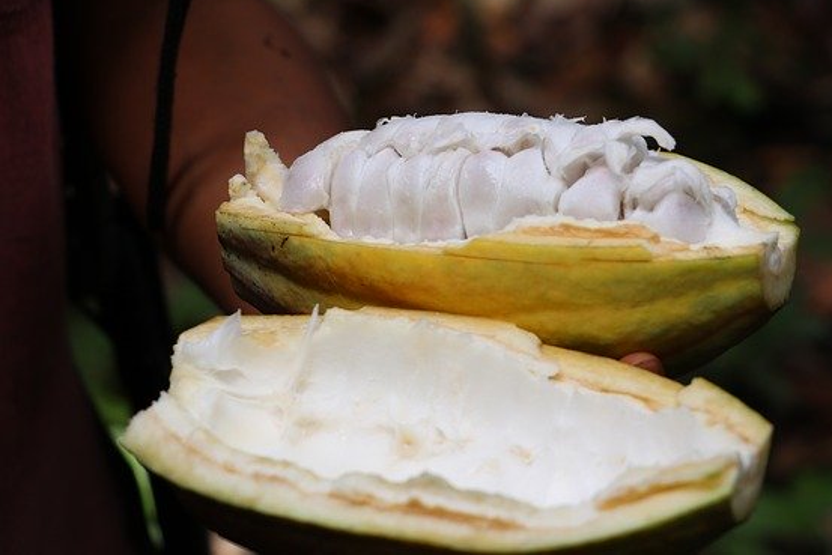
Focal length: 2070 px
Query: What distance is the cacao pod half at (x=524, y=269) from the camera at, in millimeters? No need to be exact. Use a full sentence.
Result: Looking through the camera, the cacao pod half at (x=524, y=269) is about 594 mm away.
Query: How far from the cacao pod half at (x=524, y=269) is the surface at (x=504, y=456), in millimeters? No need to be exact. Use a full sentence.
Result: As the crow flies, the surface at (x=504, y=456) to the cacao pod half at (x=524, y=269) is 55 mm.
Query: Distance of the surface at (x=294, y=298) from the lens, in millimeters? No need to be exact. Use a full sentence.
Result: Looking through the camera, the surface at (x=294, y=298) is about 639 mm away.
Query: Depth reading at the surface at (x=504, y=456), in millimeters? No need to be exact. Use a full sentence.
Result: From the viewpoint of this photo, the surface at (x=504, y=456) is 601 mm away.
